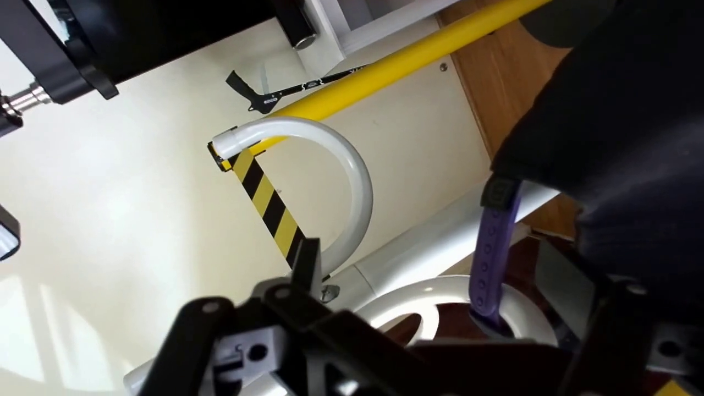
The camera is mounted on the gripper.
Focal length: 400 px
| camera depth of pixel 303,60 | 147 centimeters |
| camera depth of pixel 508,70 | 157 centimeters |
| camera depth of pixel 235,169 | 84 centimeters |
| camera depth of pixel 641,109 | 16 centimeters |
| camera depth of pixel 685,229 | 16 centimeters |
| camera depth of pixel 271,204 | 78 centimeters |
